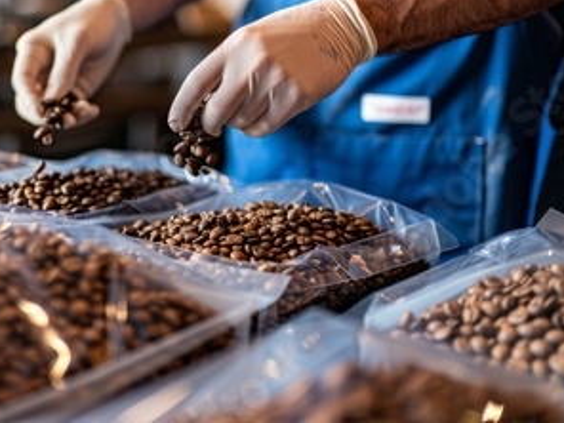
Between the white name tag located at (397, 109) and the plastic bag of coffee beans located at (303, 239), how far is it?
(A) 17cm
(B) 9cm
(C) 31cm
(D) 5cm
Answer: C
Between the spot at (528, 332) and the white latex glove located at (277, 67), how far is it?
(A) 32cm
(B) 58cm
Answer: A
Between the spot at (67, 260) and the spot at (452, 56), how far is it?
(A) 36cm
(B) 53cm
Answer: B
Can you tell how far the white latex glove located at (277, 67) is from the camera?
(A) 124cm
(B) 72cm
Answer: A
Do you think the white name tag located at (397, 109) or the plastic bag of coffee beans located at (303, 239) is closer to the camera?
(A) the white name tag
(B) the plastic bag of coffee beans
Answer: B
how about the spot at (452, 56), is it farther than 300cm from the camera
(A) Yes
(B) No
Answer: B
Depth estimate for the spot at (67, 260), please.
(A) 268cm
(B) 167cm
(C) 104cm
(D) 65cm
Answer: C
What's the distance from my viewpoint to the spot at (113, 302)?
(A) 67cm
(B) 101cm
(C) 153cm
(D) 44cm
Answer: B
